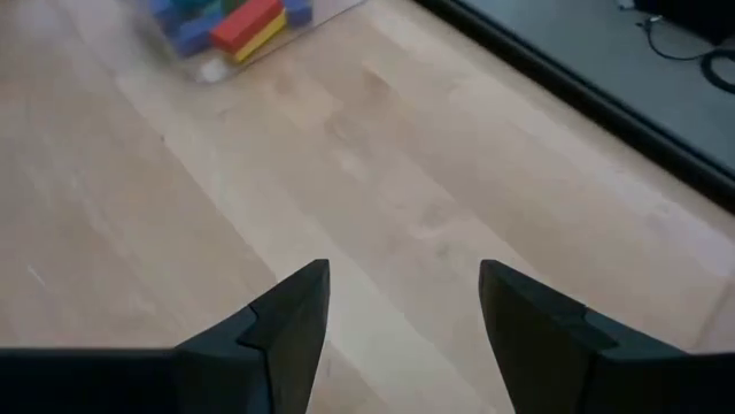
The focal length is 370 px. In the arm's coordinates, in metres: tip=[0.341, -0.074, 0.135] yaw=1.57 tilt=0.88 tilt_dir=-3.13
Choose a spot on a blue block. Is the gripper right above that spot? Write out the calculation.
Blue block: pixel (190, 39)
Where the gripper would land: (393, 351)
Gap right in the picture ≈ -0.180 m
Gap up in the picture ≈ 0.265 m
Picture right, in the arm's axes = (cos(yaw), sin(yaw)) = (cos(1.57), sin(1.57)) = (0.001, 1.000)
Picture up, in the arm's axes = (-sin(yaw), cos(yaw)) = (-1.000, 0.001)
Move = gap right × picture right + gap up × picture up = -0.180 × (0.001, 1.000) + 0.265 × (-1.000, 0.001) = (-0.265, -0.180) m
Target = tip + move = (0.341, -0.074) + (-0.265, -0.180) = (0.076, -0.254) m
Length of the move = √((-0.265)² + (-0.180)²) = 0.320 m
Lined up (within 0.02 m)? 0.320 ≥ 0.02, so no
